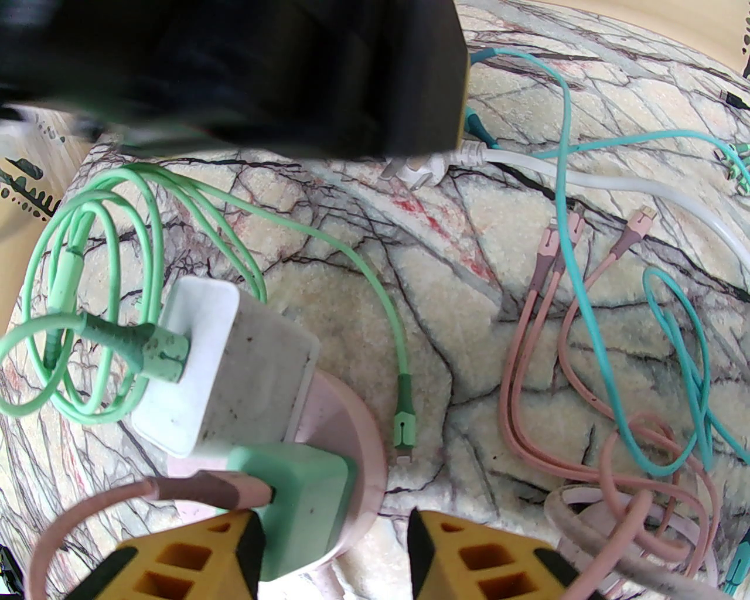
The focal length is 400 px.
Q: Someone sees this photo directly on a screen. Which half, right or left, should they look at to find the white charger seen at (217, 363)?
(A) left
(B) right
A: (A) left
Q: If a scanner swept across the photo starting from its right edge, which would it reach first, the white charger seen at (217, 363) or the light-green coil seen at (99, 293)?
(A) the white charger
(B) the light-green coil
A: (A) the white charger
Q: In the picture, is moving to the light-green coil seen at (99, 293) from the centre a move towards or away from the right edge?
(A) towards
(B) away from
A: (B) away from
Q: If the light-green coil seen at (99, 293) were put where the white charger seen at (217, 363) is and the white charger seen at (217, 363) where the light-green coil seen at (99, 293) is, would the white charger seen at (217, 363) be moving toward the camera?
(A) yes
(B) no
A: (B) no
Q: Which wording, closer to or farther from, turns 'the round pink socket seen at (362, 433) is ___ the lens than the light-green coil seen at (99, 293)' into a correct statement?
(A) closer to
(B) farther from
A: (A) closer to
